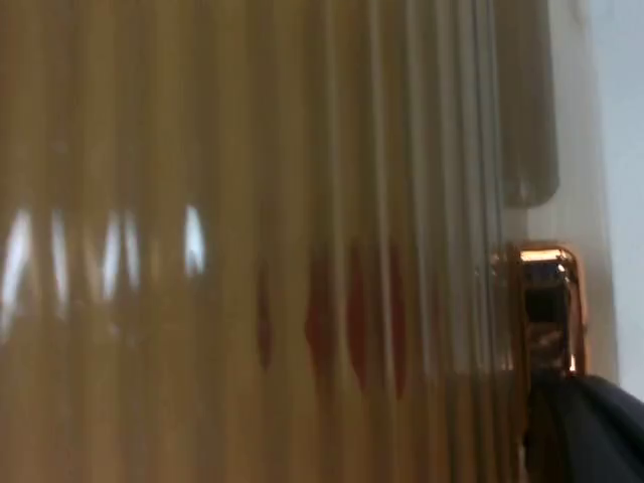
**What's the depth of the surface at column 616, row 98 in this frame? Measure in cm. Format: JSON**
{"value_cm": 26.4}

